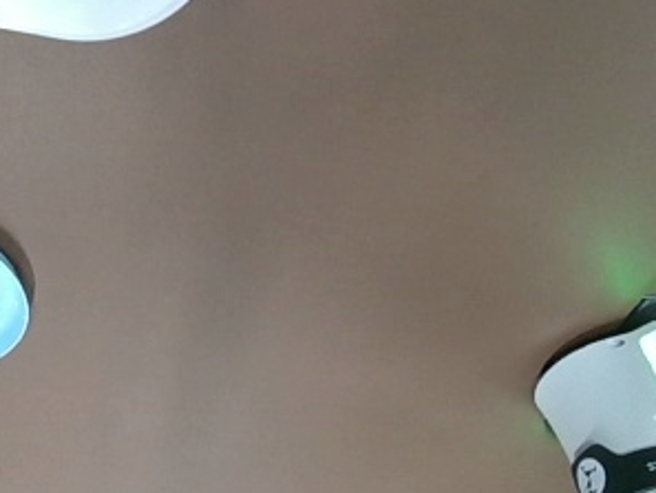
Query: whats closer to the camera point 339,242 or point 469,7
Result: point 469,7
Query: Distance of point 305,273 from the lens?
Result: 69.5 cm
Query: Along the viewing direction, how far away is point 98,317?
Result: 70.2 cm
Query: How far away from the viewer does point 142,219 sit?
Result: 63.1 cm
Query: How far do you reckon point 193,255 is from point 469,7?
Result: 26.6 cm
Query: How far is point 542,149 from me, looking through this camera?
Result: 63.5 cm
